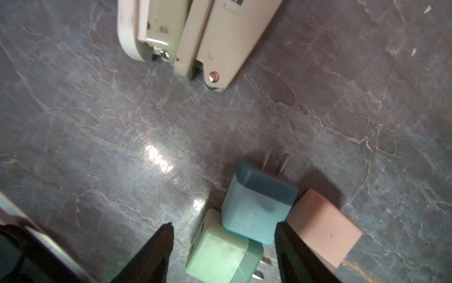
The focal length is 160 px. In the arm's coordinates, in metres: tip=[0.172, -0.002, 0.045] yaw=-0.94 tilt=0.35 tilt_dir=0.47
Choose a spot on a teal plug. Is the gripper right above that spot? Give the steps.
Teal plug: at (256, 208)
Spot straight below the gripper: (222, 212)
Error right in the picture ≈ 0.024 m
Error up in the picture ≈ 0.005 m
Picture right, in the arm's axes = (cos(yaw), sin(yaw)) = (cos(-0.94), sin(-0.94)) = (0.590, -0.808)
Picture up, in the arm's axes = (-sin(yaw), cos(yaw)) = (0.808, 0.590)
Move = error right × picture right + error up × picture up = 0.024 × (0.590, -0.808) + 0.005 × (0.808, 0.590) = (0.018, -0.016) m
Goal = tip + move = (0.172, -0.002) + (0.018, -0.016) = (0.190, -0.018) m
Length of the move = √(0.018² + (-0.016)²) = 0.024 m
Lined up (within 0.02 m)? 0.024 ≥ 0.02, so no
